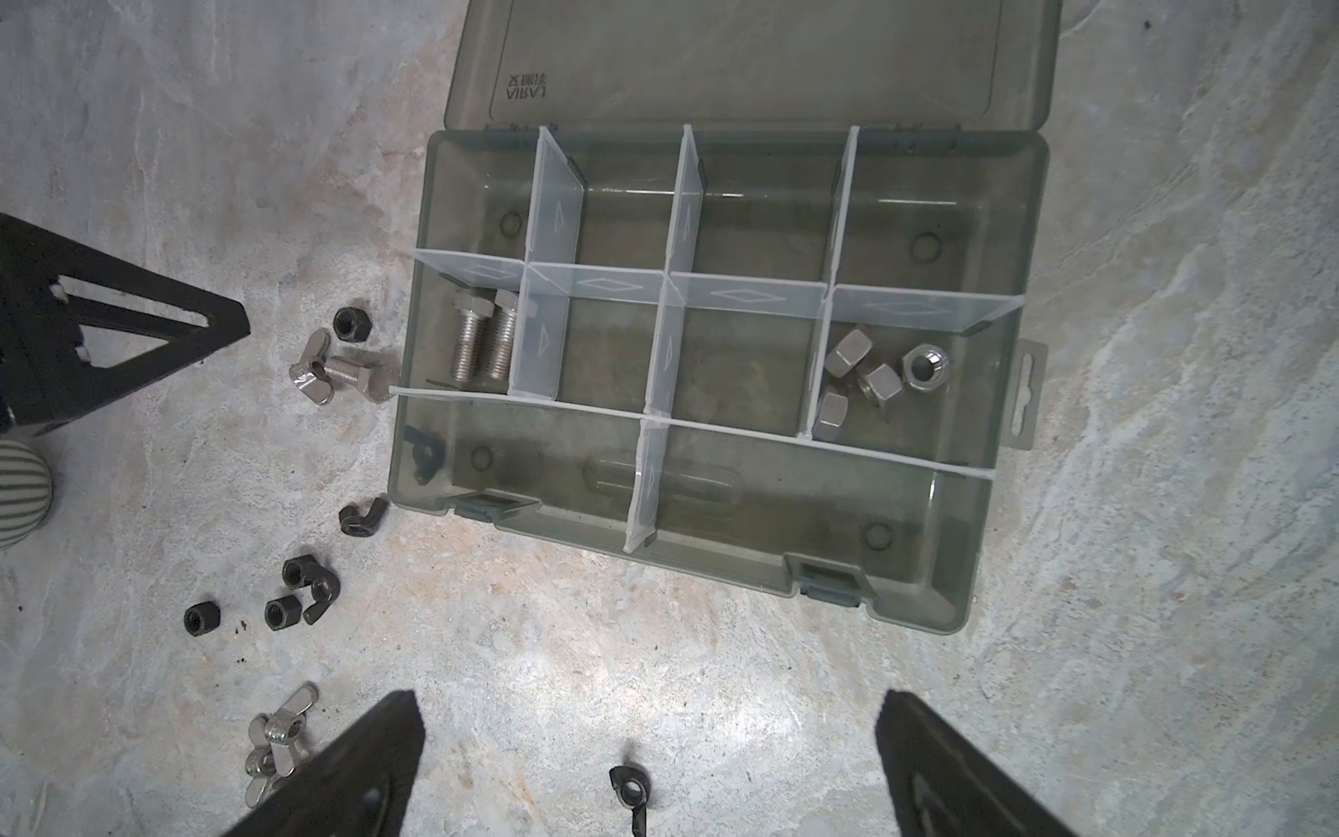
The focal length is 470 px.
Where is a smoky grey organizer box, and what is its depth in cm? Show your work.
Location: (727, 161)
Endpoints: (418, 237), (1019, 318)
Apparent size = √((1019 − 418)² + (318 − 237)²) = 606 px
Physical size ≈ 29.9 cm
Depth = focal length × physical size / apparent size = 470 × 29.9 / 606 = 23.2 cm
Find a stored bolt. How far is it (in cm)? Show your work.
Location: (476, 309)
Endpoints: (451, 376), (477, 296)
Apparent size = √((477 − 451)² + (376 − 296)²) = 84 px
Physical size ≈ 5.0 cm
Depth = focal length × physical size / apparent size = 470 × 5.0 / 84 = 28.0 cm
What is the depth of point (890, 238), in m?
0.244
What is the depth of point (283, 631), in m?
0.351
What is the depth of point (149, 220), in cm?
38.2
